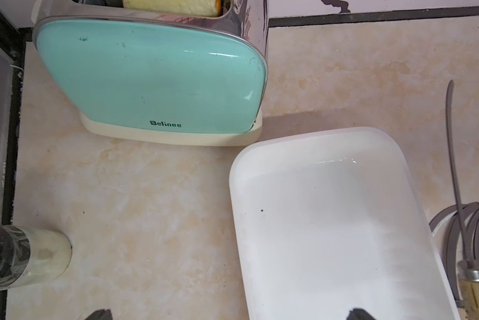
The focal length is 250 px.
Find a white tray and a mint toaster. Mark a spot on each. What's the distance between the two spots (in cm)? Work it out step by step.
White tray: pixel (336, 246), depth ≈ 37.7 cm
Mint toaster: pixel (162, 77), depth ≈ 25.7 cm
Gap across the image ≈ 30.0 cm
Depth gap = 37.7 − 25.7 = 12.0 cm
Distance = √(gap across the image² + depth gap²) = √(30.0² + 12.0²) = 32.3 cm
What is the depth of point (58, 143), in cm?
38.6
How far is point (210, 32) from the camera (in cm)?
22.7
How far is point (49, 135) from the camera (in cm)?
38.8
